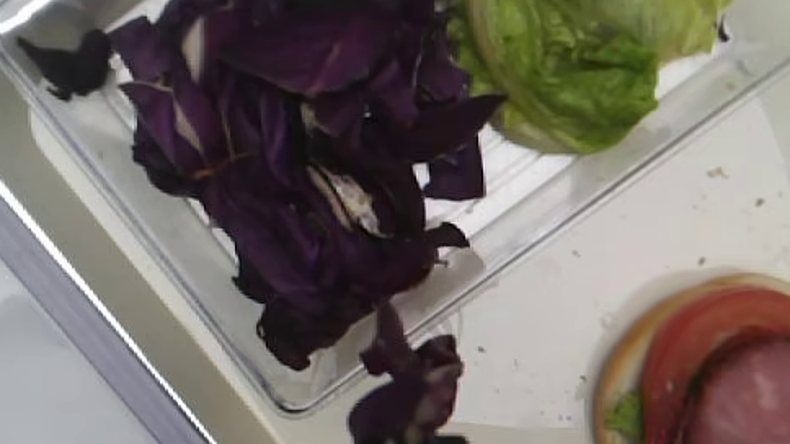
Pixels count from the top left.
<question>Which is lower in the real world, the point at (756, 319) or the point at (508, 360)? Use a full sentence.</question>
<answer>Of the point at (756, 319) and the point at (508, 360), the point at (508, 360) is lower.</answer>
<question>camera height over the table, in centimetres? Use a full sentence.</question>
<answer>The lens's height over the table is 26 cm.</answer>
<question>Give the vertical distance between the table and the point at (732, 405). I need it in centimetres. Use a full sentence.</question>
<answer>The point at (732, 405) is 3 cm above the table.</answer>
